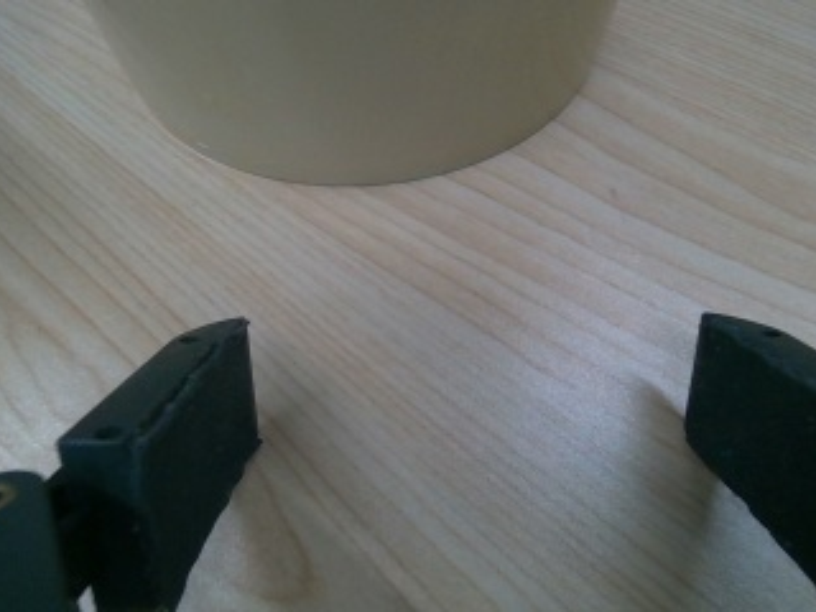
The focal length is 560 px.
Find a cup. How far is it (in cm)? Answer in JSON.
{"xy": [330, 93], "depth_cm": 10.8}
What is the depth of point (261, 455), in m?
0.101
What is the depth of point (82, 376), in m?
0.108
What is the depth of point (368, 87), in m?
0.107
